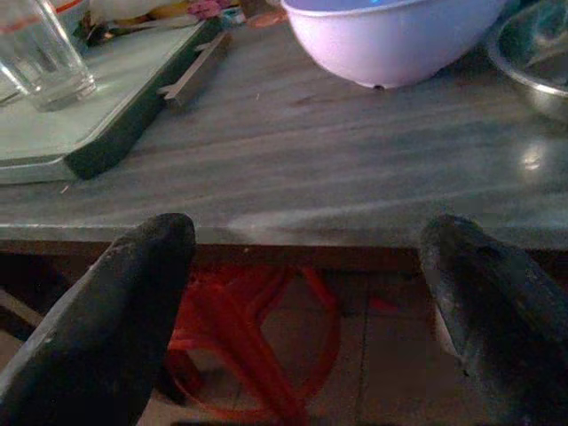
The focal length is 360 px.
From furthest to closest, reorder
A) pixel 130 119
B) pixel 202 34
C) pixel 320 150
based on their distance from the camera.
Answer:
pixel 202 34, pixel 130 119, pixel 320 150

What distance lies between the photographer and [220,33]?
1.259 feet

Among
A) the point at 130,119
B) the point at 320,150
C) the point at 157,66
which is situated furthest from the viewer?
the point at 157,66

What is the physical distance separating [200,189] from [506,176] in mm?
162

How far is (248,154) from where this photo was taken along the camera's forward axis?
23.1 cm

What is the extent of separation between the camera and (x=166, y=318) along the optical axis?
0.08 metres

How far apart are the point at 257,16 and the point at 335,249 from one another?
356 mm

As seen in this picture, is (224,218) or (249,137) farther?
(249,137)

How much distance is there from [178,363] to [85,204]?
25.99 inches

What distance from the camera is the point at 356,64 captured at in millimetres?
212

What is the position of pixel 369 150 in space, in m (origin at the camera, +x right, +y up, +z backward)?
(0.047, 0.036, -0.204)

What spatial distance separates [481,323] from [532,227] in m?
0.09

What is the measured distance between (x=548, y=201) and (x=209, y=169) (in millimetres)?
179

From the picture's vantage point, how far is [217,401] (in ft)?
2.75

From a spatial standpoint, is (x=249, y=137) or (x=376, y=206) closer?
(x=376, y=206)

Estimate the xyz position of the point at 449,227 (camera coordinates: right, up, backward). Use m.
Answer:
(0.041, -0.003, -0.091)

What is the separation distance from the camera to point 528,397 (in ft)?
0.20

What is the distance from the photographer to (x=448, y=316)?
8.4 centimetres

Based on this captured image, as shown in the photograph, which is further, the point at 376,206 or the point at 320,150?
the point at 320,150

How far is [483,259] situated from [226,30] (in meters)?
0.39

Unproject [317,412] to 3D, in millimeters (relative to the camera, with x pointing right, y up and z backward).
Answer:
(67, -438, -795)

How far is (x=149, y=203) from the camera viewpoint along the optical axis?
220 millimetres

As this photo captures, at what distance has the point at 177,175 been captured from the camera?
0.772 feet
